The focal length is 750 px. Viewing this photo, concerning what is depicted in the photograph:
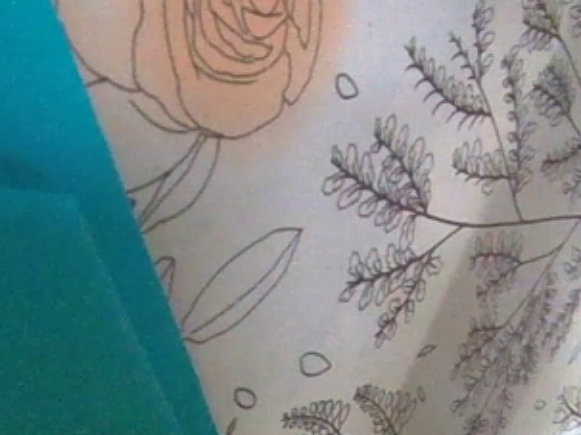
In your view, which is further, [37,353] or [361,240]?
[361,240]

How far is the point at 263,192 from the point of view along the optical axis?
87 millimetres

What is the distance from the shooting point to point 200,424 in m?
0.086

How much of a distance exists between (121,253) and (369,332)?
50 mm

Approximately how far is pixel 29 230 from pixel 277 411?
4.8 centimetres

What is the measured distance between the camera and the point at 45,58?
2.40 inches

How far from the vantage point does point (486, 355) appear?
14.2 centimetres

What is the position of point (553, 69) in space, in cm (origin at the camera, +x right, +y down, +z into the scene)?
(4.5, -2.5, 13.5)

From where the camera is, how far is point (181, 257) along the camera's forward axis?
3.13 inches

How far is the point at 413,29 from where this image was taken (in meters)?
0.102

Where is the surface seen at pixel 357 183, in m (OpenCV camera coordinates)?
(0.009, -0.004, 0.100)

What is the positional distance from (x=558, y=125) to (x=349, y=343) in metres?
0.063

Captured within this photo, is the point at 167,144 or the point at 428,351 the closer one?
the point at 167,144

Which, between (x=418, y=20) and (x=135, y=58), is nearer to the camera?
(x=135, y=58)

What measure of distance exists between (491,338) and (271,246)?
2.68 inches

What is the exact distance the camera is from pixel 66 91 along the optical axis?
63 mm

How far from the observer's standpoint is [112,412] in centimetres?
7.4
